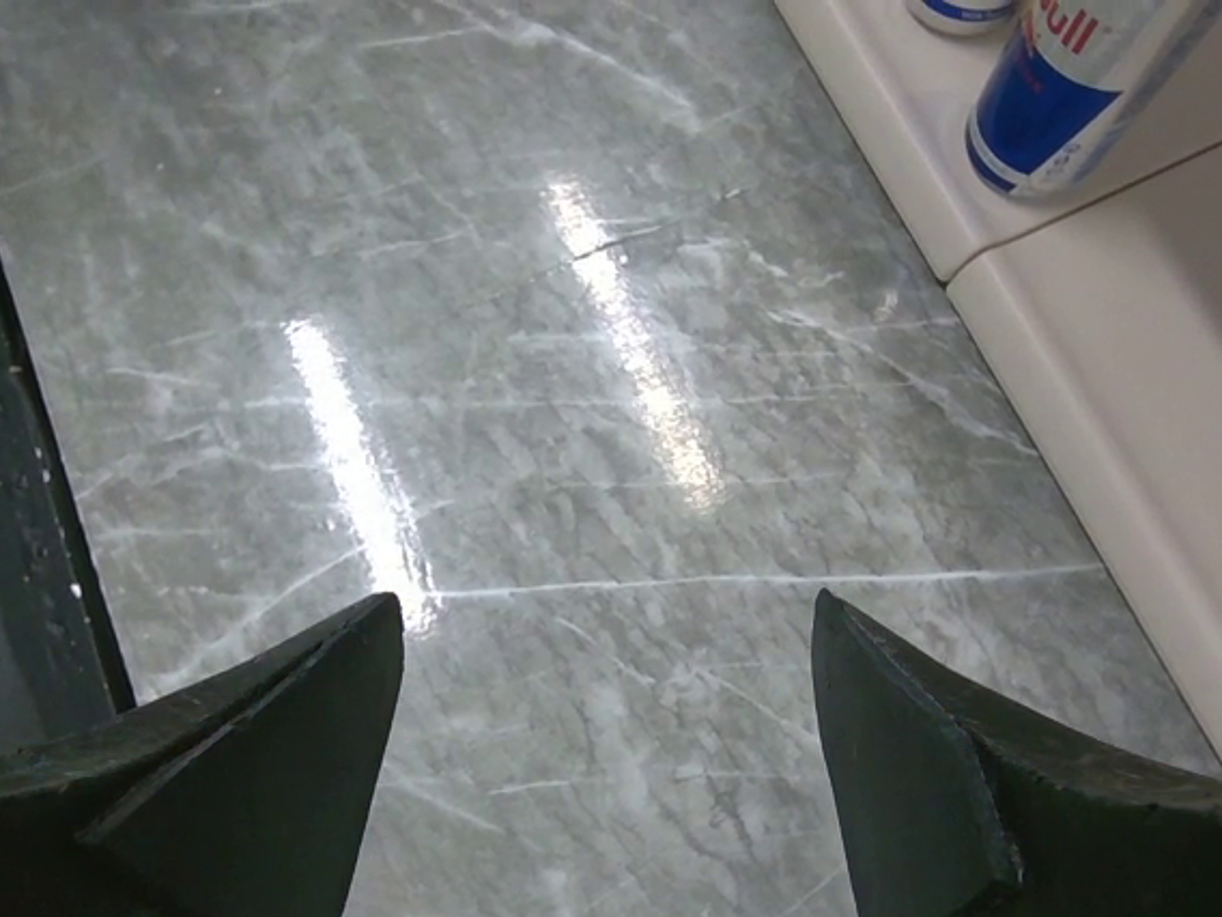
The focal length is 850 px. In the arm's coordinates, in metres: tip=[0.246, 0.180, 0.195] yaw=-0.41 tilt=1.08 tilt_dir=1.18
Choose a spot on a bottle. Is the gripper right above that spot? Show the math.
Bottle: at (1081, 69)
Where the gripper would land: (640, 657)
Gap right in the image ~ 0.144 m
Gap up in the image ~ 0.179 m
Image right, in the arm's axes = (cos(yaw), sin(yaw)) = (cos(-0.41), sin(-0.41)) = (0.917, -0.399)
Image up, in the arm's axes = (-sin(yaw), cos(yaw)) = (0.399, 0.917)
Move = gap right * image right + gap up * image up = 0.144 * (0.917, -0.399) + 0.179 * (0.399, 0.917) = (0.203, 0.107) m
Target = tip + move = (0.246, 0.180) + (0.203, 0.107) = (0.449, 0.287) m
Distance to move = sqrt(0.203**2 + 0.107**2) = 0.229 m
Lined up (within 0.02 m)? 0.229 >= 0.02, so no
